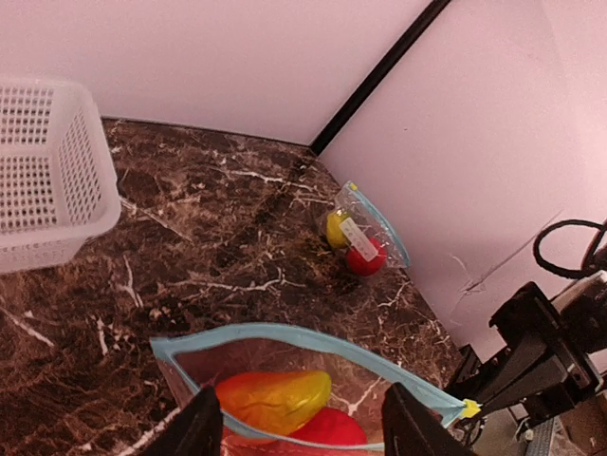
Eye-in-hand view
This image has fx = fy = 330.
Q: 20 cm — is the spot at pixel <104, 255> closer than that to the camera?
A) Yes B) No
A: B) No
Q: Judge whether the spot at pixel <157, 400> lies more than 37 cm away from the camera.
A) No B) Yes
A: A) No
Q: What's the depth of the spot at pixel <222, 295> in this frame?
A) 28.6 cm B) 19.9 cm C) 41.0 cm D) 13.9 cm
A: C) 41.0 cm
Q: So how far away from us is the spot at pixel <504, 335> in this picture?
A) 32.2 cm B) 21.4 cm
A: B) 21.4 cm
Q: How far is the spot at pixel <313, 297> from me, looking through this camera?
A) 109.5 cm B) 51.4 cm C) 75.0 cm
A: B) 51.4 cm
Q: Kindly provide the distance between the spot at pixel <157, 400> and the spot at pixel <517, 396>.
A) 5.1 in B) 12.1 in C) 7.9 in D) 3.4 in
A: B) 12.1 in
